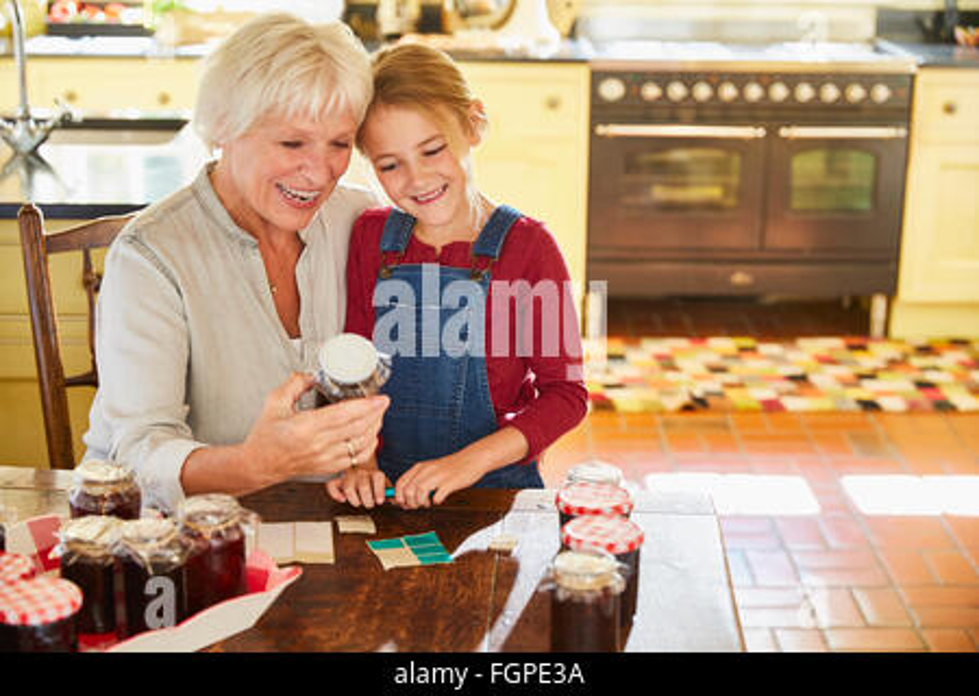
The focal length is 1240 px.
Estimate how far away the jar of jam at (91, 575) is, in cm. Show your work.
Endpoints: (92, 516), (85, 634)
Physical size ≈ 12.2 cm
Apparent size = sqrt((92 - 85)^2 + (634 - 516)^2) = 118 px
Depth = focal length * physical size / apparent size = 1240 * 12.2 / 118 = 128.2 cm
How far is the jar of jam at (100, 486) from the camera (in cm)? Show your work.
Endpoints: (69, 490), (139, 490)
Physical size ≈ 8.0 cm
Apparent size = 139 - 69 = 70 px
Depth = focal length * physical size / apparent size = 1240 * 8.0 / 70 = 141.7 cm
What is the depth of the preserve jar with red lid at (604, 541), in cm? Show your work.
Endpoints: (564, 522), (635, 612)
Physical size ≈ 12.3 cm
Apparent size = sqrt((635 - 564)^2 + (612 - 522)^2) = 115 px
Depth = focal length * physical size / apparent size = 1240 * 12.3 / 115 = 132.6 cm
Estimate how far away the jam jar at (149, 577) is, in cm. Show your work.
Endpoints: (152, 518), (155, 630)
Physical size ≈ 11.5 cm
Apparent size = sqrt((155 - 152)^2 + (630 - 518)^2) = 112 px
Depth = focal length * physical size / apparent size = 1240 * 11.5 / 112 = 127.3 cm
